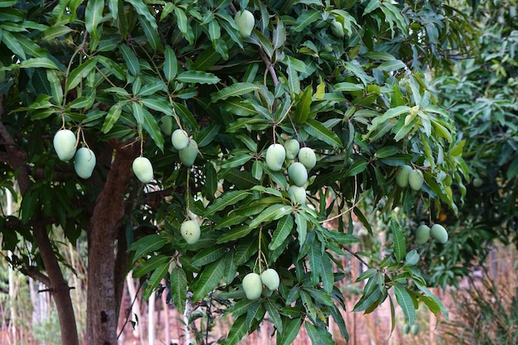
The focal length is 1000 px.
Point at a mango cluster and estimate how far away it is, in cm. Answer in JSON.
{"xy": [293, 167], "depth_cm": 305.2}
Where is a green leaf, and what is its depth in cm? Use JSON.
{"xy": [234, 91], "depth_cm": 311.7}
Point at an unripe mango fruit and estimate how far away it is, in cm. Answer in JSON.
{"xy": [64, 144], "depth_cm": 292.0}
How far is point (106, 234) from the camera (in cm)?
427.3
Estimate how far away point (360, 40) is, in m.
3.516
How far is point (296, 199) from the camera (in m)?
3.018
